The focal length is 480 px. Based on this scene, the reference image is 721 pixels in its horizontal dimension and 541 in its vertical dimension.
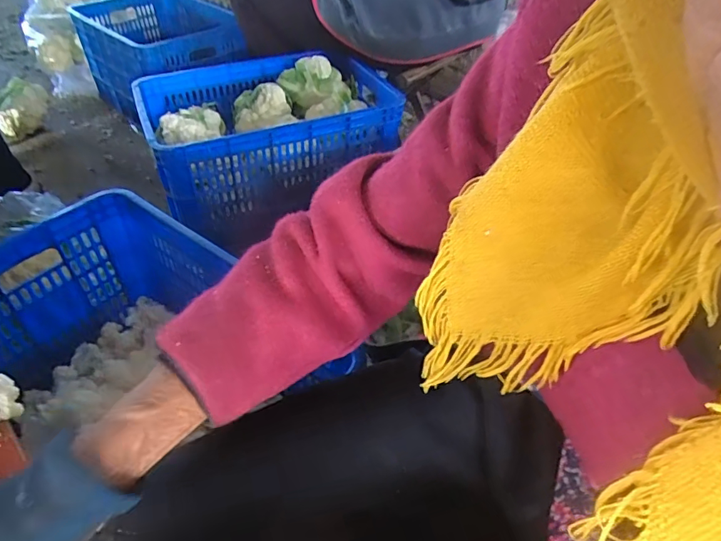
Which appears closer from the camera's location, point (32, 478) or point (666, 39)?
point (666, 39)

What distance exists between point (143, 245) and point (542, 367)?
701 millimetres

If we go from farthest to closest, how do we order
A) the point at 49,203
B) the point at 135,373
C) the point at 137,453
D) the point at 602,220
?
the point at 49,203 → the point at 135,373 → the point at 137,453 → the point at 602,220

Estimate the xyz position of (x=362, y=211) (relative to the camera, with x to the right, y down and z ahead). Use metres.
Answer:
(0.001, -0.039, 0.315)

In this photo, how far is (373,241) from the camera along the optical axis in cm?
31.8

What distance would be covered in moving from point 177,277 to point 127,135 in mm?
806

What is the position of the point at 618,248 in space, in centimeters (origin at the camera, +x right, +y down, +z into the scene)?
(9.5, -0.8, 18.6)

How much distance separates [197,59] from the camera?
1.222 m

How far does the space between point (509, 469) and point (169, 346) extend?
0.238m

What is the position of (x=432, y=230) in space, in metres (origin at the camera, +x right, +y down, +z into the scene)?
(0.044, -0.025, 0.302)

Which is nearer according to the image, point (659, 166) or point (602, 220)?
point (659, 166)

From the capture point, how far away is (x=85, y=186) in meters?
1.152

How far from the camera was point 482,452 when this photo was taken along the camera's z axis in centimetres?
33.6

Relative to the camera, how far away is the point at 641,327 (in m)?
0.199

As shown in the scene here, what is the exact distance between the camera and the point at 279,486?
1.035 ft

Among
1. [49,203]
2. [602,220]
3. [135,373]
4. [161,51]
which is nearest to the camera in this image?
[602,220]

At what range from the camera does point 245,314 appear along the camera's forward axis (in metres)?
0.315

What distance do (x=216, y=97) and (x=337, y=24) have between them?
13.01 inches

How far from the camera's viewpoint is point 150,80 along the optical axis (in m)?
0.952

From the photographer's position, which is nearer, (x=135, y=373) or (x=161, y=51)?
(x=135, y=373)

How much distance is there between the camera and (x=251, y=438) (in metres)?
0.333

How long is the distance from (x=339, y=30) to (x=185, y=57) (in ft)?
1.466

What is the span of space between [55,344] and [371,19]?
83.5 centimetres
